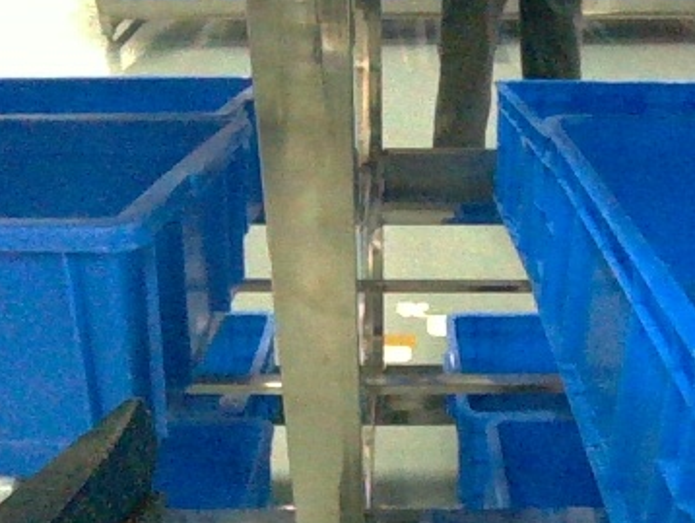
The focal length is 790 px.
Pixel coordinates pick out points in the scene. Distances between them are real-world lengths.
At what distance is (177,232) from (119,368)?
102 millimetres

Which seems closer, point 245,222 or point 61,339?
point 61,339

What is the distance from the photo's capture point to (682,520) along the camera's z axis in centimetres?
34.2

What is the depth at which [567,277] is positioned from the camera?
58.5 cm

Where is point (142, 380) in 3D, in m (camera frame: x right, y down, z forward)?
(-0.126, 0.073, 0.501)

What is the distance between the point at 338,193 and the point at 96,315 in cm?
21.4

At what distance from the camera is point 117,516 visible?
0.093m

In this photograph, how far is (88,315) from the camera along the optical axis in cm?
47.1

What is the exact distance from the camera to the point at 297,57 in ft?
0.960

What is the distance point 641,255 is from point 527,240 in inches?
15.69

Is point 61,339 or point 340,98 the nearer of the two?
point 340,98

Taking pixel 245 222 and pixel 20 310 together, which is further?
pixel 245 222

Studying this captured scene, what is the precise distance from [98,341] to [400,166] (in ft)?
2.440

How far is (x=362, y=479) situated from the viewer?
0.416 metres

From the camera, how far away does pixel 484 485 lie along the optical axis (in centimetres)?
100.4

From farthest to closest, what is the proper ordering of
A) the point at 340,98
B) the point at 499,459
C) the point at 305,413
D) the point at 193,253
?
the point at 499,459 → the point at 193,253 → the point at 305,413 → the point at 340,98

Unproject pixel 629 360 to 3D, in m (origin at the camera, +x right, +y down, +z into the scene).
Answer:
(0.153, 0.054, 0.414)

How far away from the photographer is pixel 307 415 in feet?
1.280

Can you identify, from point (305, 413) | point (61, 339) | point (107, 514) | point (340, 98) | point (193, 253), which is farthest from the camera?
point (193, 253)

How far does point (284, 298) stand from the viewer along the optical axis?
1.150ft

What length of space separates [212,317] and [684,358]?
42.3 cm

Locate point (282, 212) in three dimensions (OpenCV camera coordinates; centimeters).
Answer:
(-2.6, -2.0, 32.7)

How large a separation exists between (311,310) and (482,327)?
0.952 meters
